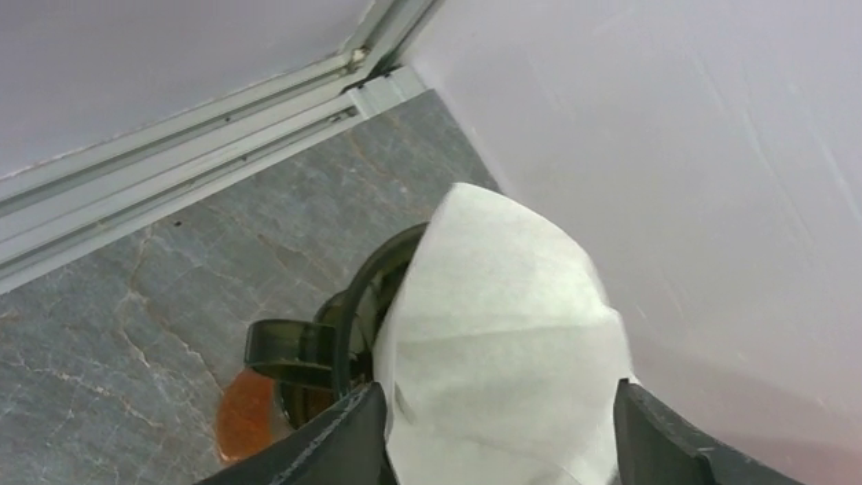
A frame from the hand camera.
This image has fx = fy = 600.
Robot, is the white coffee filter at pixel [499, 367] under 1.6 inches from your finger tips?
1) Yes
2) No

1)

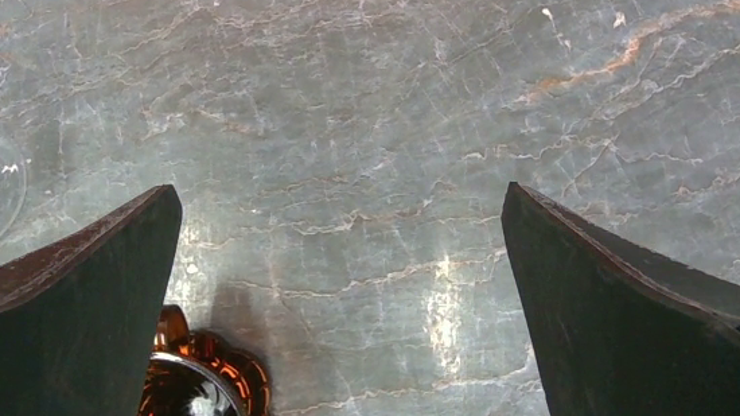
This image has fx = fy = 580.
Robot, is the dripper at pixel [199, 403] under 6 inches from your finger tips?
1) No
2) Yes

1)

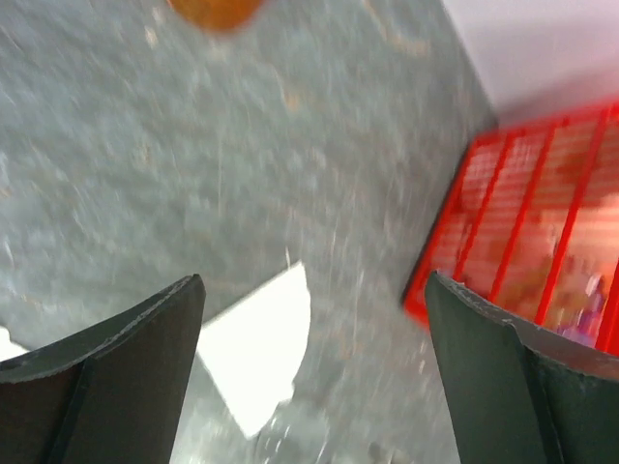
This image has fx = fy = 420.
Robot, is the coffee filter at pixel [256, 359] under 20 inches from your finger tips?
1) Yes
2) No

1)

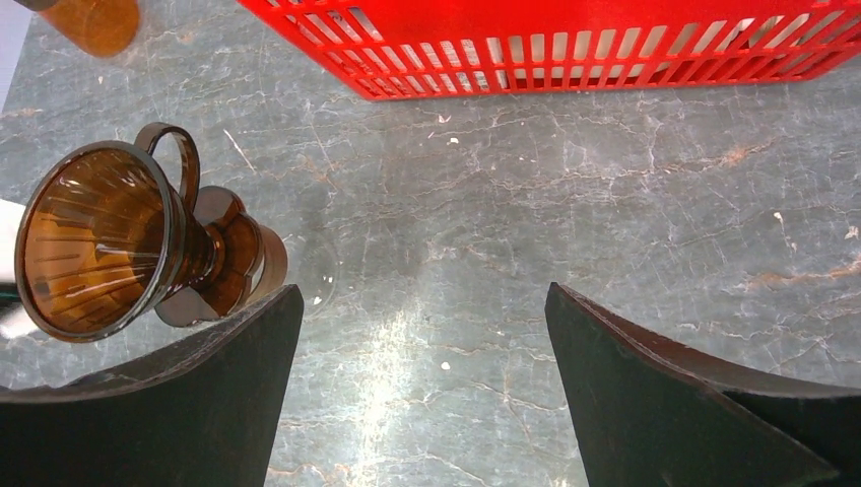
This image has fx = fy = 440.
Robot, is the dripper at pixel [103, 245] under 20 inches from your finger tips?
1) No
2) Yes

2)

